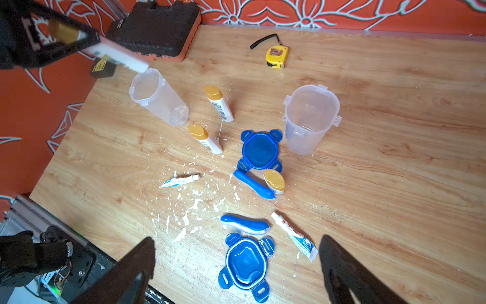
* **gripper advance to level with the small tube at (198, 131) (cm):** 24.7
* **the small tube at (198, 131) L/R:** left
